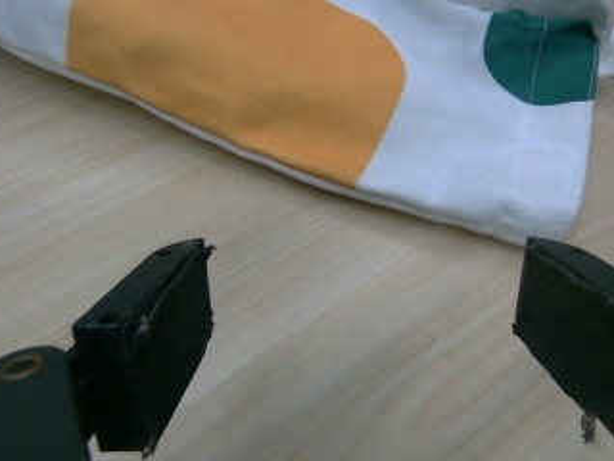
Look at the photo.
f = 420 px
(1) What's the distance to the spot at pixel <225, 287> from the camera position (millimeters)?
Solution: about 142 millimeters
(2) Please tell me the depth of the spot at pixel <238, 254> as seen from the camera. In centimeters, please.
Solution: about 14.9 centimeters
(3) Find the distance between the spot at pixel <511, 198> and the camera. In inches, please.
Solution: about 5.8 inches
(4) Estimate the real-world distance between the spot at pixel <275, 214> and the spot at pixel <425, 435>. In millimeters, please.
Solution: about 90 millimeters
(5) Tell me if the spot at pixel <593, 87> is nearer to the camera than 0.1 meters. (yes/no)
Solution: no
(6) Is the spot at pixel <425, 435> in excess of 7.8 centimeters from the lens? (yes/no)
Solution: yes
